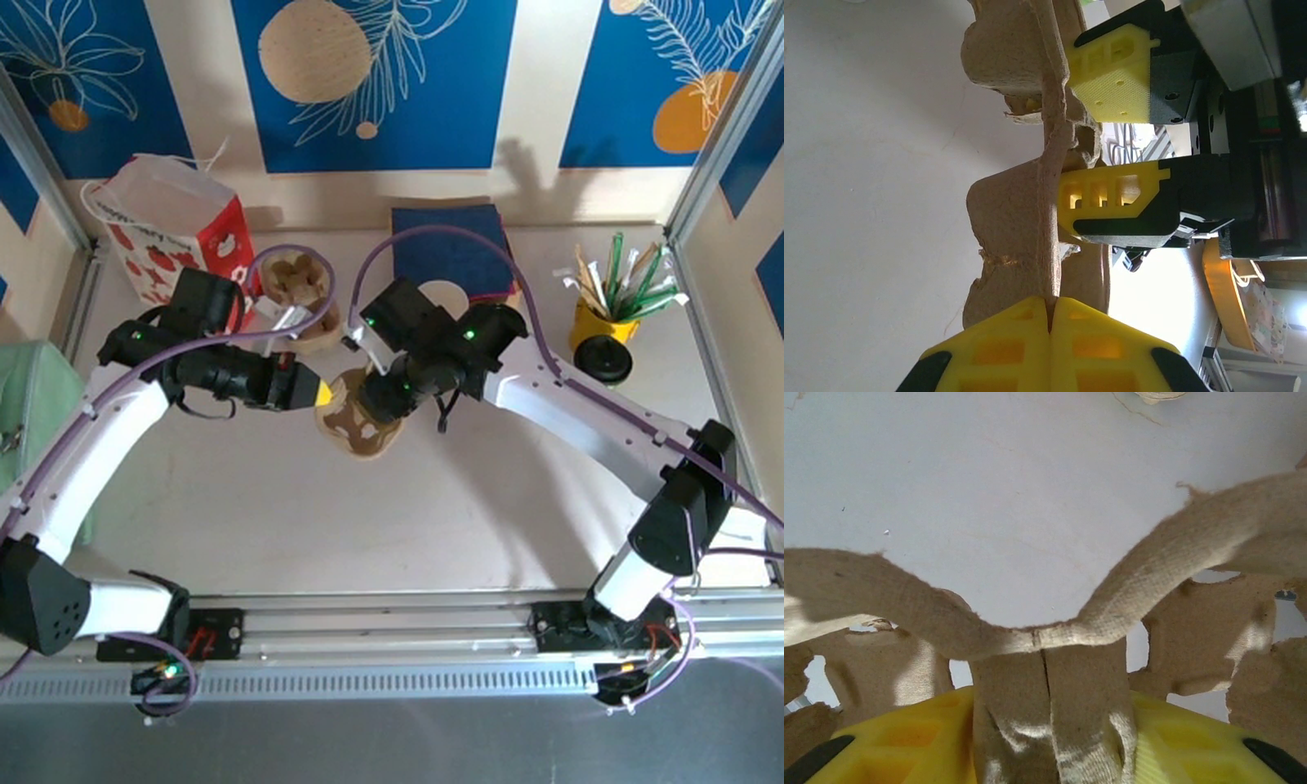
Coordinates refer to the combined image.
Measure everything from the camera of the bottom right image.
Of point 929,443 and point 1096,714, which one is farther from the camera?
That would be point 929,443.
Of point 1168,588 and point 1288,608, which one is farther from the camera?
That would be point 1288,608.
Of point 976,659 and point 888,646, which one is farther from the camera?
That would be point 888,646.
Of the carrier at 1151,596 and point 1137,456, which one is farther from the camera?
That would be point 1137,456.
